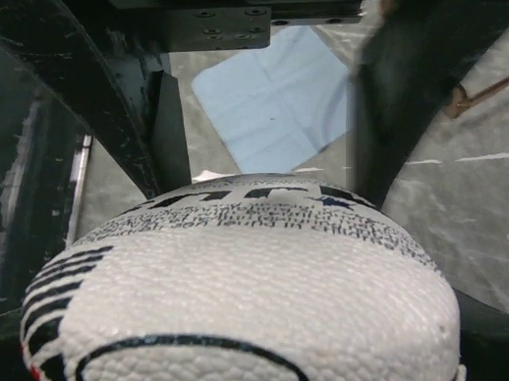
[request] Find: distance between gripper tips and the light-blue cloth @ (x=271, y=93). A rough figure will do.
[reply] Estimated at 28 cm.
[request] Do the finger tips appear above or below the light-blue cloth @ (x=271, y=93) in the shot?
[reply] The finger tips appear below the light-blue cloth @ (x=271, y=93) in the shot.
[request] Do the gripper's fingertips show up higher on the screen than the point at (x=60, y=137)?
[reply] No.
